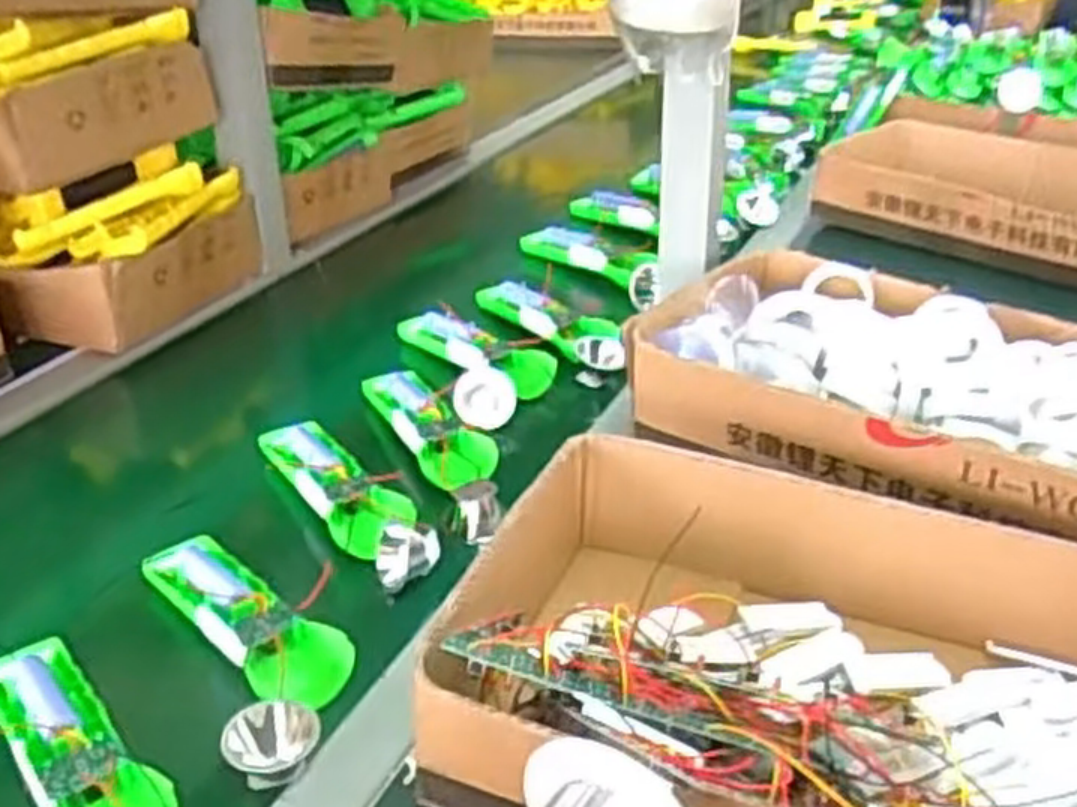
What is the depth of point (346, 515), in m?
0.678
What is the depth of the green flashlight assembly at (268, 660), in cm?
57.5
